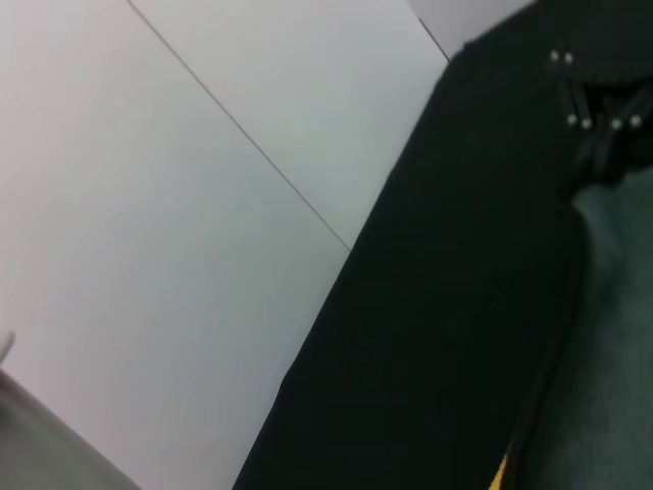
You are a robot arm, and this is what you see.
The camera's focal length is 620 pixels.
[request] Checking: how far is the spot at (156, 155) from my camera right now?
A: 52 cm
B: 33 cm
C: 14 cm
D: 21 cm
[reply] A
[request] Depth to the spot at (336, 180), please.
A: 66 cm
B: 129 cm
[reply] A
[request] Verify: the spot at (20, 295) has smaller depth from the camera than the spot at (165, 189).
A: Yes
B: No
[reply] A
[request] Which has the lower depth value, the spot at (304, 54) or the spot at (174, 324)?
A: the spot at (304, 54)
B: the spot at (174, 324)
[reply] B
[request] Determine whether the spot at (205, 355) is located at a distance greater than 30 cm from the camera.
A: No
B: Yes
[reply] B
[request] What is the Euclidean distance between the spot at (20, 295) and the spot at (156, 155)?
A: 35 cm
B: 16 cm
C: 167 cm
D: 77 cm
[reply] B
